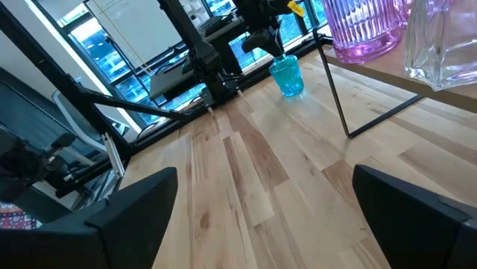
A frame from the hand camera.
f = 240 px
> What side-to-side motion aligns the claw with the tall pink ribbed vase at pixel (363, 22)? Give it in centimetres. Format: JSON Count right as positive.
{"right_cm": 10.4}
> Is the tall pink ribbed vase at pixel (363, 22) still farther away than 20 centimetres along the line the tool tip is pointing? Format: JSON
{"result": false}
